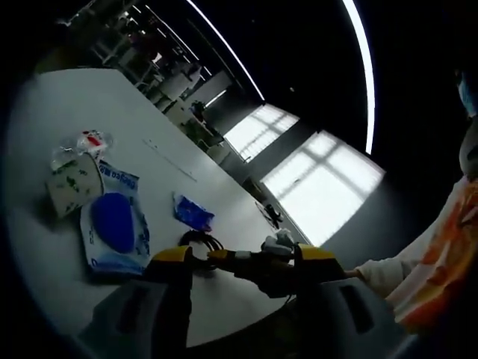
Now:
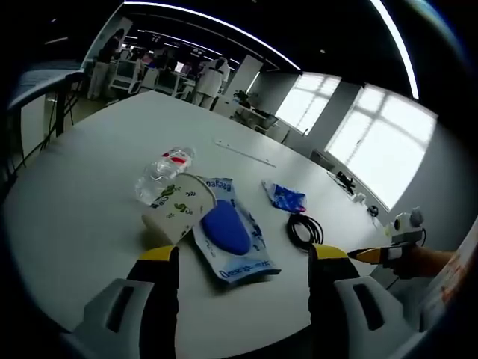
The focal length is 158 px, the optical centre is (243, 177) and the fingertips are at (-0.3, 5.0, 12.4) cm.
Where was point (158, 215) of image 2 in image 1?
[51, 183]
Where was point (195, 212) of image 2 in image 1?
[81, 191]
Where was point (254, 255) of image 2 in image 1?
[133, 257]
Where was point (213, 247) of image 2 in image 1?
[94, 235]
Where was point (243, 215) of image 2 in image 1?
[136, 216]
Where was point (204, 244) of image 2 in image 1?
[87, 228]
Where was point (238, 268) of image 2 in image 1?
[110, 263]
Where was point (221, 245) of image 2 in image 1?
[102, 235]
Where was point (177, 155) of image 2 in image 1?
[94, 136]
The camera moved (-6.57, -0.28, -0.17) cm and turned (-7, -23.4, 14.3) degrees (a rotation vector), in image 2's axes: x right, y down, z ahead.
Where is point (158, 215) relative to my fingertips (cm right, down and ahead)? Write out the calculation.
Match in image 1: (51, 183)
Lens distortion: too large to triangulate
Depth by eye ≈ 14.9 cm
Right of the camera ≈ -9.2 cm
Down from the camera ≈ 4.1 cm
Offset = (right, down, depth) - fingertips = (-9.2, 4.1, 14.9) - (-0.3, 5.0, 12.4) = (-8.9, -0.9, 2.5) cm
Is that point where the fingertips would close? no
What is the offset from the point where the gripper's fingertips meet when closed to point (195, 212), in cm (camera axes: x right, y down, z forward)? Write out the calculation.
Match in image 1: (81, 191)
Lens distortion: too large to triangulate
Depth by eye ≈ 17.6 cm
Right of the camera ≈ -5.7 cm
Down from the camera ≈ 4.1 cm
Offset = (right, down, depth) - fingertips = (-5.7, 4.1, 17.6) - (-0.3, 5.0, 12.4) = (-5.4, -0.9, 5.2) cm
Is that point where the fingertips would close? no
